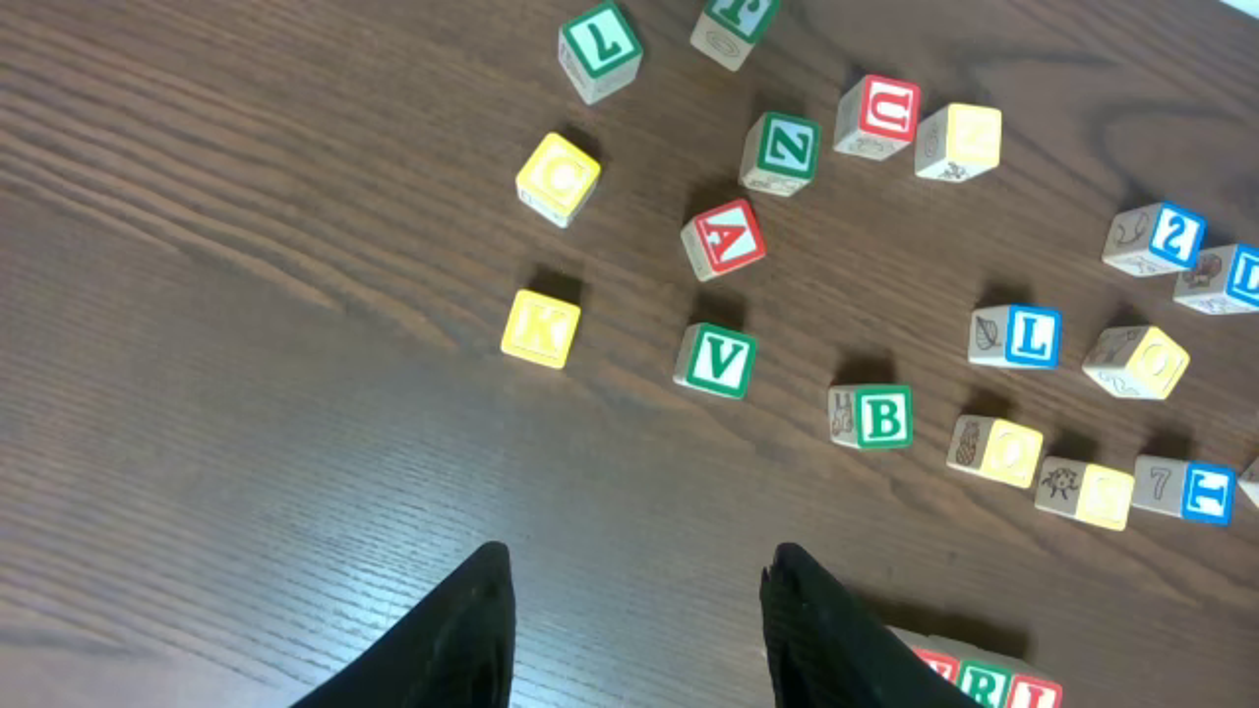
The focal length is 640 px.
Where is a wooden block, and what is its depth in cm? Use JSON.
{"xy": [1134, 362], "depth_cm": 33.6}
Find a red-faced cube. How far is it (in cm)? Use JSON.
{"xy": [722, 242], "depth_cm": 30.7}
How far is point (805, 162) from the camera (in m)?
0.31
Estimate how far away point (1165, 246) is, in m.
0.34
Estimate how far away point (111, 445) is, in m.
0.29
